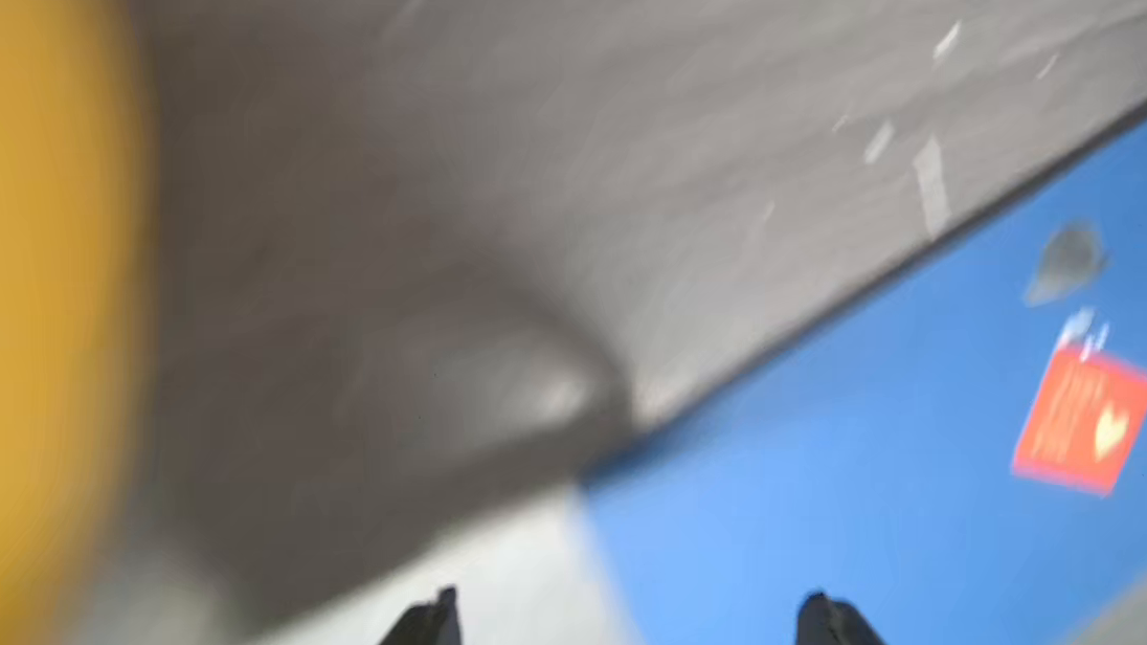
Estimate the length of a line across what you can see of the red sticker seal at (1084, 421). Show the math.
Physical size ≈ 2.9 cm
Endpoints: (1061, 484), (1109, 357)
Size in pixels = √((1109 − 1061)² + (484 − 357)²) = 136 px
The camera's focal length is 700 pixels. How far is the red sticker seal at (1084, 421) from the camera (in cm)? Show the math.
Distance = focal length × physical size ÷ size in pixels = 700 × 2.9 ÷ 136 = 14.9 cm
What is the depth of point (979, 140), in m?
0.132
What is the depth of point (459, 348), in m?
0.102
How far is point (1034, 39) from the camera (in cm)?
13.2
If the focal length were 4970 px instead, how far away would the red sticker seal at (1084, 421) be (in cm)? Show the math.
Distance = focal length × physical size ÷ size in pixels = 4970 × 2.9 ÷ 136 = 106.0 cm
